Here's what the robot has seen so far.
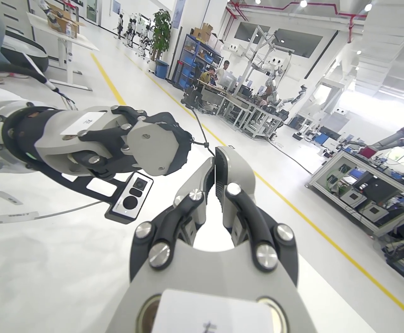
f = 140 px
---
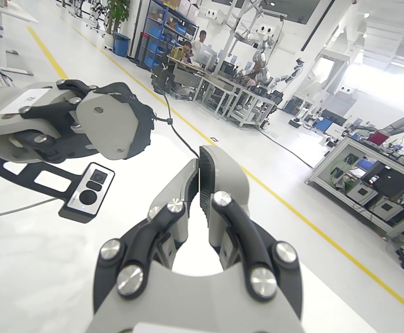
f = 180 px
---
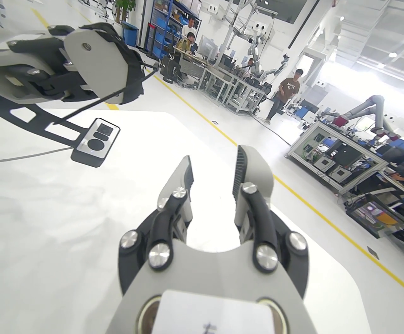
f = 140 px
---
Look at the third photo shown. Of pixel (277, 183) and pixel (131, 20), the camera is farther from pixel (131, 20).
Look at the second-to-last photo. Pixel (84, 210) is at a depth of 20 cm.
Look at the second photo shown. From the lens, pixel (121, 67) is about 376 cm away.
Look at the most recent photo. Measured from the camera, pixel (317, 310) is 33 cm away.
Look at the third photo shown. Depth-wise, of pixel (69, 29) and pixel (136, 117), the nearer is pixel (69, 29).
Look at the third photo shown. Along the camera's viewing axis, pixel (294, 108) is 596 cm out.
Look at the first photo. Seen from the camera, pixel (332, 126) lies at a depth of 539 cm.
